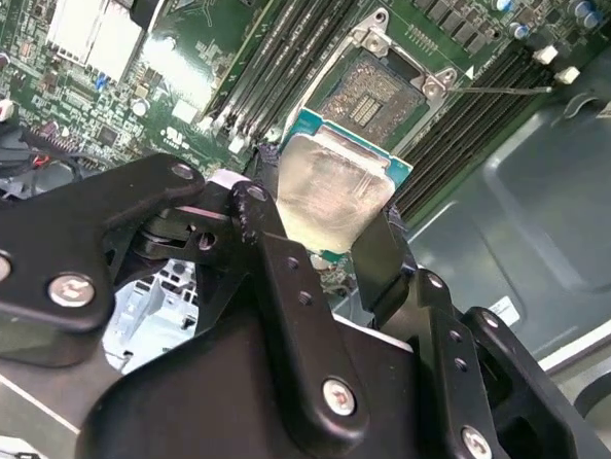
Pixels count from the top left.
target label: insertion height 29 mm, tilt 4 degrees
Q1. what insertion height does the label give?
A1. 29 mm

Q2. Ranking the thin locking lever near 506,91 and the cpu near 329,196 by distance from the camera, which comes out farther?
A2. The thin locking lever.

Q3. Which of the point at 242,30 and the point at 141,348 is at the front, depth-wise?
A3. The point at 242,30.

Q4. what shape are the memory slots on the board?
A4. long, thin and straight

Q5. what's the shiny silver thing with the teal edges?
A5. it's a computer processor with a metal lid.

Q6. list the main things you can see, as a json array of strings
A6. ["robot gripper", "cpu", "cpu socket", "motherboard", "memory slots", "metal lever"]

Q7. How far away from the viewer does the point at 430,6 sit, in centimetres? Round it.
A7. 22cm.

